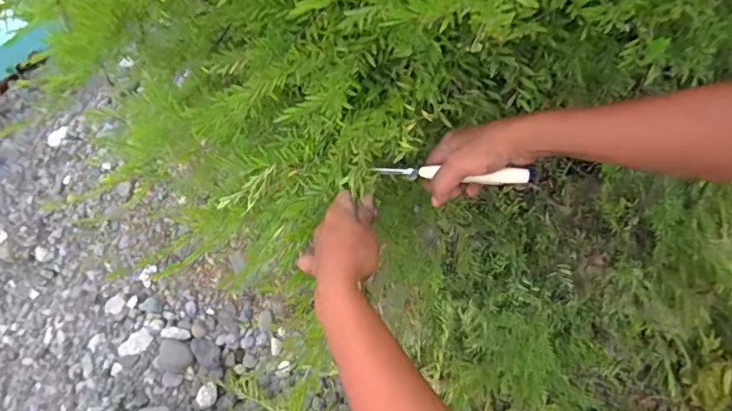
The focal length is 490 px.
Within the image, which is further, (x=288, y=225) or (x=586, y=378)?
(x=586, y=378)

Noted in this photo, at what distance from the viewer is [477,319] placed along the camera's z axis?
102.1cm

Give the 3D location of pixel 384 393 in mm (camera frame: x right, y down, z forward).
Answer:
(13, 121, 321)

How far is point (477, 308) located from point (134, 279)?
2.539ft

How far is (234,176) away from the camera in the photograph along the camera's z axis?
0.511 m

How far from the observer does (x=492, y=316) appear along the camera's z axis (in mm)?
1008

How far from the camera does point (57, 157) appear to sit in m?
1.332

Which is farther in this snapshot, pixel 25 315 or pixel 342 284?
pixel 25 315

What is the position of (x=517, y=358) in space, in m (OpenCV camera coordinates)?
(0.306, 0.307, 0.982)

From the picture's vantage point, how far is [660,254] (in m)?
1.033

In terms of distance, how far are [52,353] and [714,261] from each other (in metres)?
1.483

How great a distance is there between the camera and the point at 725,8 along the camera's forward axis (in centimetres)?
43.0

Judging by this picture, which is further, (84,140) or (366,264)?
(84,140)

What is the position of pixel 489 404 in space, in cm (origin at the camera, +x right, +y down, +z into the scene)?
(26.4, 42.4, 104.3)

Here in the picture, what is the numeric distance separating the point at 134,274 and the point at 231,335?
27.7cm

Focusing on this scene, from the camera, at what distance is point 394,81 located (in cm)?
49.4

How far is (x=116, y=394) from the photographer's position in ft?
3.583

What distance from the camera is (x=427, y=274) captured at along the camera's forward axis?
3.649 feet

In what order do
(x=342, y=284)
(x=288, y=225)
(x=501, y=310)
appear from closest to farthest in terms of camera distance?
(x=342, y=284), (x=288, y=225), (x=501, y=310)

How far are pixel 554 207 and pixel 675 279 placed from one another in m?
0.297

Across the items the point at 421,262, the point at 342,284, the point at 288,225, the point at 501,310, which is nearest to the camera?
the point at 342,284

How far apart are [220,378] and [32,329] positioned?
1.714 feet

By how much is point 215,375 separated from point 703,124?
3.349 feet
